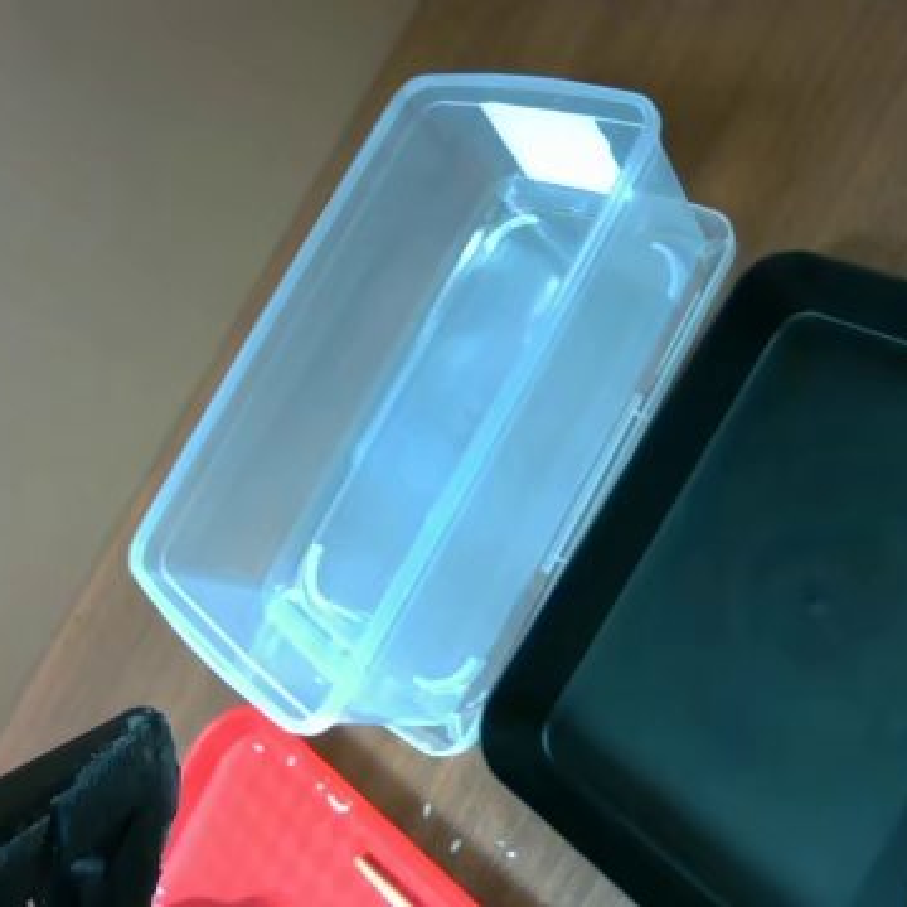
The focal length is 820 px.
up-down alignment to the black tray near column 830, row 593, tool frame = 127mm down
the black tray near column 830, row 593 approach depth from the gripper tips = 220mm
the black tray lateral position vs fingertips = 110mm to the right
